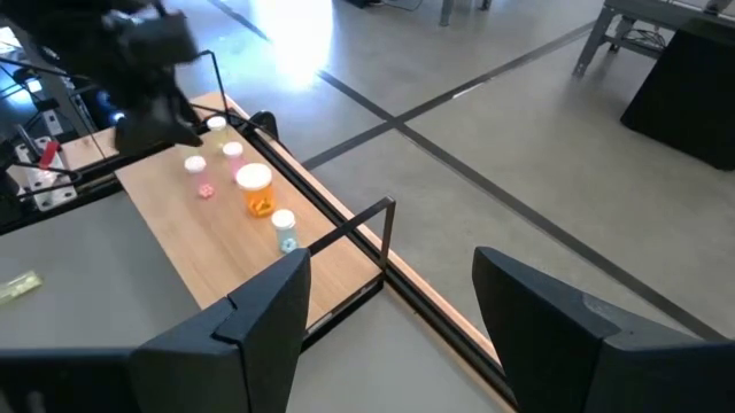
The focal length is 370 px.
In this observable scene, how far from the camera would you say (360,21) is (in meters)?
3.132

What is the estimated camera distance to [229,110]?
0.738 metres

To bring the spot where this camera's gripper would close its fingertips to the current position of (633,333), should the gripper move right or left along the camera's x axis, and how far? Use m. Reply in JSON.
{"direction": "right", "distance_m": 0.034}

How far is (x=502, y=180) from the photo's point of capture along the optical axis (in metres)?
1.874

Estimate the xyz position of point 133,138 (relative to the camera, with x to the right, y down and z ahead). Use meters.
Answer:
(-0.220, -0.066, 0.352)

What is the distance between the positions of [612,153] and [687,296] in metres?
0.884

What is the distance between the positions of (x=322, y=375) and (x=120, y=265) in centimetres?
32.5

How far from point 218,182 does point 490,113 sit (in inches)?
80.51

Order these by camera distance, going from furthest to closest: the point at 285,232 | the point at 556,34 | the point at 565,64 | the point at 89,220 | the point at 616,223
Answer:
the point at 556,34 > the point at 565,64 > the point at 616,223 > the point at 89,220 > the point at 285,232

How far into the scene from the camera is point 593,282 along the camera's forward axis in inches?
58.43

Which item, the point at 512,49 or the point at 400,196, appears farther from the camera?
the point at 512,49

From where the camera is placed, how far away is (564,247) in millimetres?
1602

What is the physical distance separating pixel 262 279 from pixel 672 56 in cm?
247.3

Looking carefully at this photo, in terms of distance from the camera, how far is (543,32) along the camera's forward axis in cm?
306.9

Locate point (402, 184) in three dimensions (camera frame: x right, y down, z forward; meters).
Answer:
(0.177, -0.115, 1.830)

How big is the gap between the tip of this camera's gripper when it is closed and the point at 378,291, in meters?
0.403

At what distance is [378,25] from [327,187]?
1917mm

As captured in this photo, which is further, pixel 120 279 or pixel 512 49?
pixel 512 49

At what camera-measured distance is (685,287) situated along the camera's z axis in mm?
1478

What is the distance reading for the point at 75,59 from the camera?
336 millimetres

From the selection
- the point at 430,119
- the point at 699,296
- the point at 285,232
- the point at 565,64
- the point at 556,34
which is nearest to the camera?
the point at 285,232

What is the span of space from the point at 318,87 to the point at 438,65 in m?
0.885

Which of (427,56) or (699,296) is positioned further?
(427,56)

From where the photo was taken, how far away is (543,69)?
265.7 cm

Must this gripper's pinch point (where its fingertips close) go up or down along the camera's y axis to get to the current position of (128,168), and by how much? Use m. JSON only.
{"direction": "up", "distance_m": 0.081}

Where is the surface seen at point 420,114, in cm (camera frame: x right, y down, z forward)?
(32.7, -56.0, 224.5)

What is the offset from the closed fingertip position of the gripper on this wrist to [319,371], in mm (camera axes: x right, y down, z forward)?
(-64, 170, 323)
